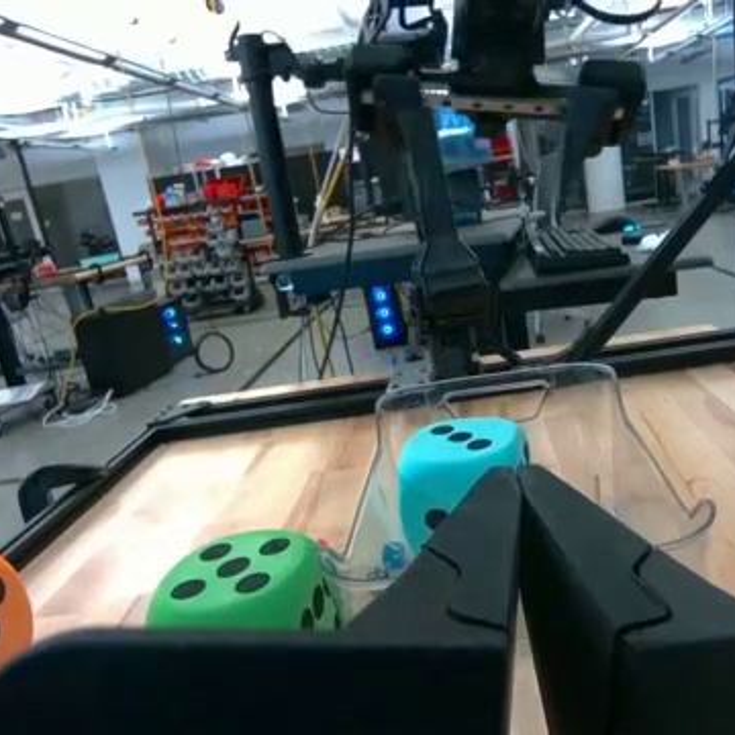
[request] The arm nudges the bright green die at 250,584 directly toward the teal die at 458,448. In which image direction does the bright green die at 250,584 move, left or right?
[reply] right
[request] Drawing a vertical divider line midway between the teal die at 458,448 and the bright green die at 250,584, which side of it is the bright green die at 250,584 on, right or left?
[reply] left
